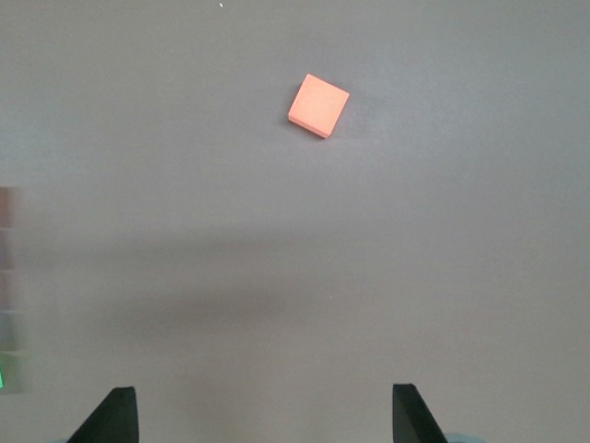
Along the camera's viewing axis, the point at column 273, row 130 is 637 mm out.
In this image, the depth of the point at column 298, row 55 is roughly 624 mm.
From the viewpoint of this photo, the point at column 365, row 367 is 680 mm away.
The scene depth at the point at column 181, row 241 is 659 mm.
The picture puts the point at column 568, row 60 at a depth of 619 mm.
The depth of the point at column 331, row 203 is 649 mm.
Measured from the camera, the point at column 45, row 270 is 667 mm away.
